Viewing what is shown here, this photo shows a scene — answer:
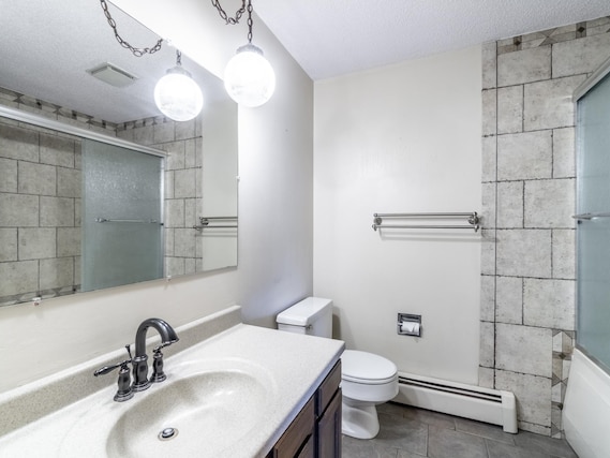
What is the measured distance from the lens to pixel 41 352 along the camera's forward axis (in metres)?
0.73

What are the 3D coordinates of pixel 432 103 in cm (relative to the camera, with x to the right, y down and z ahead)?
(89, -87, 203)

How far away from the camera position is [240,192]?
147 centimetres

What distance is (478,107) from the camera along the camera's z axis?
193 centimetres

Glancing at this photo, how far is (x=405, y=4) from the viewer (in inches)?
61.3

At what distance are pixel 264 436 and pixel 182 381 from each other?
1.28 feet

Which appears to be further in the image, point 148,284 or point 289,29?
point 289,29

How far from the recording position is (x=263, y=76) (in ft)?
3.92

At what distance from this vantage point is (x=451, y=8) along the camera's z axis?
159cm

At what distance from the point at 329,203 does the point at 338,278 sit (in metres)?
0.61

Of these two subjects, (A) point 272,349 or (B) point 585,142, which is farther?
(B) point 585,142

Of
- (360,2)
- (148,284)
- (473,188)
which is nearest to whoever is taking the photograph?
(148,284)

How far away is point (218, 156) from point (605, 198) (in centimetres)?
196

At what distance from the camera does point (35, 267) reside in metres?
0.72

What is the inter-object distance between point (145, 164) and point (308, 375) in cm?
90

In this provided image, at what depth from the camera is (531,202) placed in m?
1.82

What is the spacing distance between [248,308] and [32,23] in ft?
4.24

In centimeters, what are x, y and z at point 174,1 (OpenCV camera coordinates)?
(-50, -86, 109)

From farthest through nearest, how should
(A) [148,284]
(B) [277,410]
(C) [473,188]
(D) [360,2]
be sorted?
(C) [473,188]
(D) [360,2]
(A) [148,284]
(B) [277,410]

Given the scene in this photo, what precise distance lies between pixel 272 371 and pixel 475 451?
1.51 metres

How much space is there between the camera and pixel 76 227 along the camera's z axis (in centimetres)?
79

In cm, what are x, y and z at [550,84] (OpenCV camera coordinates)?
(149, -88, 178)

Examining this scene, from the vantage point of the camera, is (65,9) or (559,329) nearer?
(65,9)
